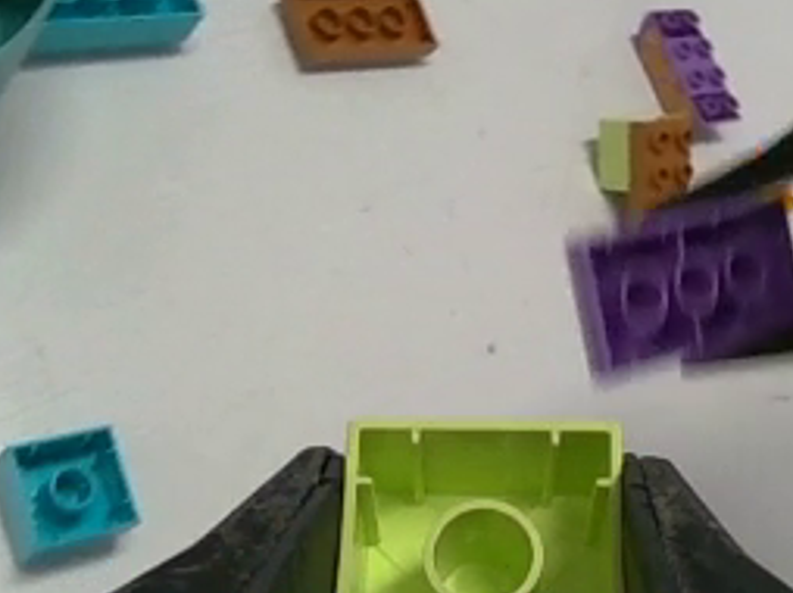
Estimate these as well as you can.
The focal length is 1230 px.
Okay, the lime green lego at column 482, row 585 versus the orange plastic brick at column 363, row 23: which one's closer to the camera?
the lime green lego
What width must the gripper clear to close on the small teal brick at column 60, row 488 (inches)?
1.4 in
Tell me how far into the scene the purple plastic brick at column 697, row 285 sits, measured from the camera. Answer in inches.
11.2 in
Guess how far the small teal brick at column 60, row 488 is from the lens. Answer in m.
0.366 m
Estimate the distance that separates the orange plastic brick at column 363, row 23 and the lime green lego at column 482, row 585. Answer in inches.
15.8 in
